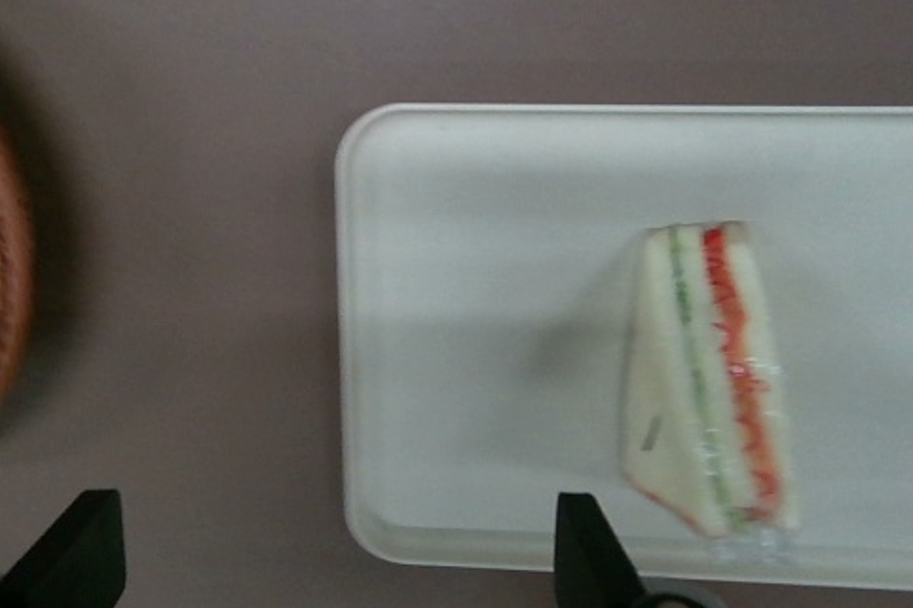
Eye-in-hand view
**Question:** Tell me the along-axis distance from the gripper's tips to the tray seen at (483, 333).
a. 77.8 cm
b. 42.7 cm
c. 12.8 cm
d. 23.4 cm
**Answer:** d

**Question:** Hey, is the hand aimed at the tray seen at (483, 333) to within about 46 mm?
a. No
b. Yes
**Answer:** a

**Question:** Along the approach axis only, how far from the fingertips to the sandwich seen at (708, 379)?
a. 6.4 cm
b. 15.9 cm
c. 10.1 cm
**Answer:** b

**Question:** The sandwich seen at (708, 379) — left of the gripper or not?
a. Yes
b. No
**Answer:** b

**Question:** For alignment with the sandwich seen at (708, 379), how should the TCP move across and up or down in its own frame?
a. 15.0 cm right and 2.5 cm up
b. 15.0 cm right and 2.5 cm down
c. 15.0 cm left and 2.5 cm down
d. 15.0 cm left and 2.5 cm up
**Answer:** b

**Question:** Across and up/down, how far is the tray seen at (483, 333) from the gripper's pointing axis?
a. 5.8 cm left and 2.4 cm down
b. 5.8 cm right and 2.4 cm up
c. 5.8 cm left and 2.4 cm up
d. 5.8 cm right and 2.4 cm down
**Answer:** d

